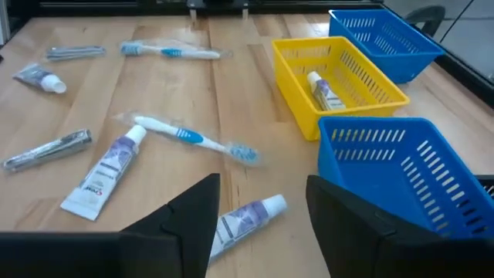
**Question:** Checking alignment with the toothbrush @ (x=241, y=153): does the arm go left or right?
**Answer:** left

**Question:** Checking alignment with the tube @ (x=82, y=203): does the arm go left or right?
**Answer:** left

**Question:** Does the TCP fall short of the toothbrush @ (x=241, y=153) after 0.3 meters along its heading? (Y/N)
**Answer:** N

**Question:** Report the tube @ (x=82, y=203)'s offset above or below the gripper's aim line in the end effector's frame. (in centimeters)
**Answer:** 7.5 centimeters down

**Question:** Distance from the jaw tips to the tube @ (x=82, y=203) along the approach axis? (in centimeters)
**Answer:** about 9.3 centimeters

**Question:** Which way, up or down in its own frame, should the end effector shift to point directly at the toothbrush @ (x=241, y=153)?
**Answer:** down

